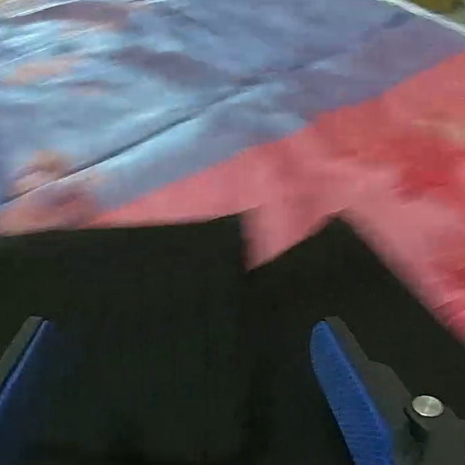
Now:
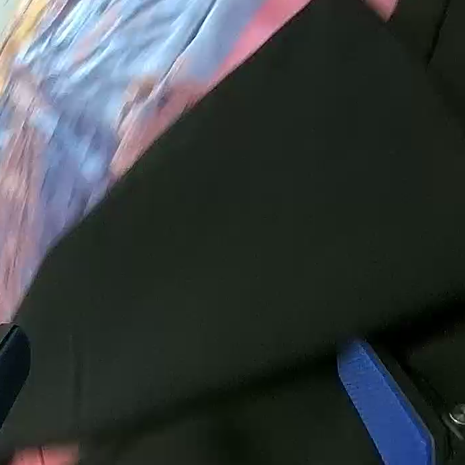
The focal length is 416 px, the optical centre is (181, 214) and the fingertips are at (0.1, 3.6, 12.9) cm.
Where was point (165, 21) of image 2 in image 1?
[103, 116]
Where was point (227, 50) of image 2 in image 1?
[134, 198]
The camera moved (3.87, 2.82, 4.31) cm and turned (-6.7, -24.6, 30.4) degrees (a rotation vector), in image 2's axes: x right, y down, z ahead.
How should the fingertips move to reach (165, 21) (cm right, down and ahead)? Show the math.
Match in image 1: (103, 116)
Lens distortion: large, but it mostly cancels out here
Corrected for the turn = (103, 116) rotated by (6.7, 24.6, -30.4) degrees = (223, 74)
Disparity in x = 223 − 165 = 58 px
Pixels from centre = 223 − 181 = 42 px
Depth = (focal length × move right − pixels from centre × move ahead) / disparity = (416 × 3.87 − 42 × 4.31) / 58 = (1609.92 − 181.02) / 58 = 1428.9 / 58 = 24.6 cm
Right of the camera ≈ -1.1 cm
Down from the camera ≈ -12.4 cm
Offset = (right, down, depth) − fingertips = (-1.1, -12.4, 24.6) − (0.1, 3.6, 12.9) = (-1.2, -16.0, 11.7) cm
Would closing now pinch that exact spot? no
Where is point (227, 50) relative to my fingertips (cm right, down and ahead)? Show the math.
Match in image 1: (134, 198)
Lens distortion: too large to triangulate
Depth by eye ≈ 18.3 cm
Right of the camera ≈ 2.1 cm
Down from the camera ≈ -7.7 cm
Offset = (right, down, depth) − fingertips = (2.1, -7.7, 18.3) − (0.1, 3.6, 12.9) = (2.0, -11.3, 5.4) cm
Would closing now pinch that exact spot? no
